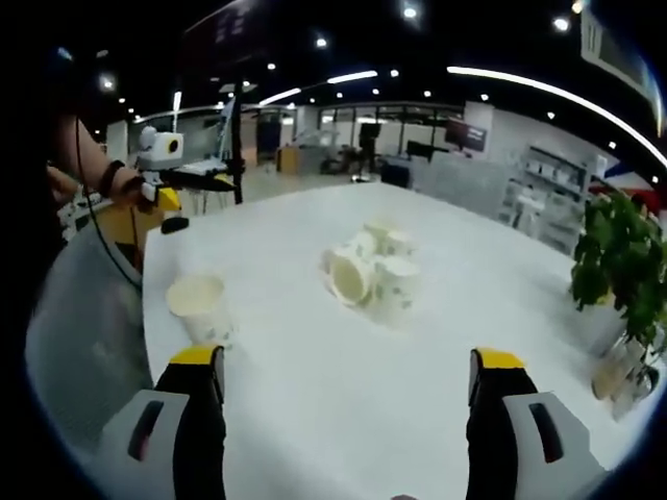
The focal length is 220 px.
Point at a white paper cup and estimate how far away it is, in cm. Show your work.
Location: (397, 275)
Endpoints: (373, 288), (416, 292)
Size in pixels = √((416 − 373)² + (292 − 288)²) = 43 px
Actual size ≈ 5.7 cm
Distance from the camera = focal length × actual size / size in pixels = 220 × 5.7 / 43 = 29.2 cm
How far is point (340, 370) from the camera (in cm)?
22.7
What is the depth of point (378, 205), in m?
0.821
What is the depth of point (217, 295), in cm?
21.2
